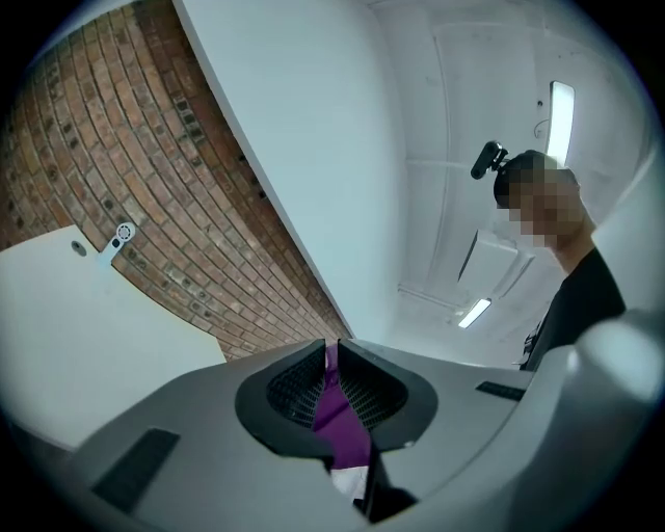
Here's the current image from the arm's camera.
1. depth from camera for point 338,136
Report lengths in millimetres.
723
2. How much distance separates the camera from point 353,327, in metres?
1.760
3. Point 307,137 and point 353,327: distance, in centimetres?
179.7
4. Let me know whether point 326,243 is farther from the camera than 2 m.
no
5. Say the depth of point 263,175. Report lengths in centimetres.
55.2
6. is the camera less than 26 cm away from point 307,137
no
